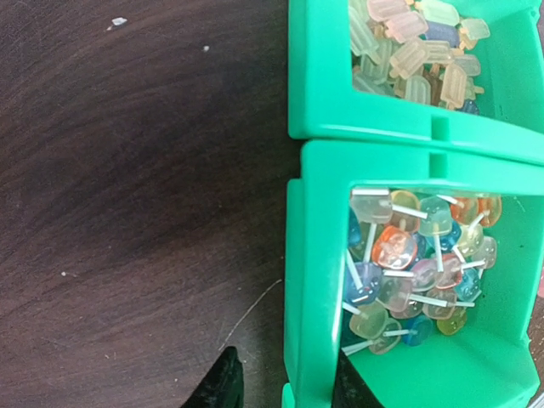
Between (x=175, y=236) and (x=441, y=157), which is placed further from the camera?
(x=175, y=236)

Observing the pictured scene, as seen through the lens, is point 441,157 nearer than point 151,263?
Yes

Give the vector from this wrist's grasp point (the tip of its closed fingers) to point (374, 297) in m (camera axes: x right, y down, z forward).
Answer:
(0.047, -0.010, 0.040)

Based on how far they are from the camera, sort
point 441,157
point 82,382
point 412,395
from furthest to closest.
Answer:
point 82,382 → point 412,395 → point 441,157

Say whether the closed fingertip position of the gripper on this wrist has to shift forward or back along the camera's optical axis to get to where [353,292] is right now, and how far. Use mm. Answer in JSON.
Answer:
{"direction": "forward", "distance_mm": 37}

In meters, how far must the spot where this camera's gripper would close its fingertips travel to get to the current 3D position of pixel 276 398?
0.09

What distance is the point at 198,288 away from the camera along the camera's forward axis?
0.14 m

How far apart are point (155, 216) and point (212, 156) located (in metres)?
0.04

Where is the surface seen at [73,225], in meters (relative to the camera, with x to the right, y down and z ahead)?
(-0.110, 0.007, 0.126)

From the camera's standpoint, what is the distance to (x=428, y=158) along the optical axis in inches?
2.57

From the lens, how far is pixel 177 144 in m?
0.13

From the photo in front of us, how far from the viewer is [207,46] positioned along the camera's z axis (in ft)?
0.41

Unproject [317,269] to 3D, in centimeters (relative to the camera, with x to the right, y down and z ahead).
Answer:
(0.9, 1.3, 6.4)

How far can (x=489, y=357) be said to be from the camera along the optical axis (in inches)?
5.12

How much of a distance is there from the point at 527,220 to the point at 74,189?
263 mm

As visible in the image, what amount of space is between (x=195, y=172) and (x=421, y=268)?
0.12 meters

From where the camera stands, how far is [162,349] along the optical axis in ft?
0.47

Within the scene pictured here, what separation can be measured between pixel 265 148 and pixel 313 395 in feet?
0.35

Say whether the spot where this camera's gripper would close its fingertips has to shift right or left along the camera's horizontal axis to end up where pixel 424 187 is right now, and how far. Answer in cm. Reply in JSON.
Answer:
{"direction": "right", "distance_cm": 3.8}

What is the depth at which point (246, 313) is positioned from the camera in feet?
0.48

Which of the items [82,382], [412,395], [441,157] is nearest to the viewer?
[441,157]

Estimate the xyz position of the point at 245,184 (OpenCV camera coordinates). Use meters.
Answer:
(-0.016, -0.013, 0.137)

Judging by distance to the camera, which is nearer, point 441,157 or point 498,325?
point 441,157

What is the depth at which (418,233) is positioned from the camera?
0.454ft

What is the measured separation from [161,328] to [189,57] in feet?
0.47

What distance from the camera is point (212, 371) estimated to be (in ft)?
0.24
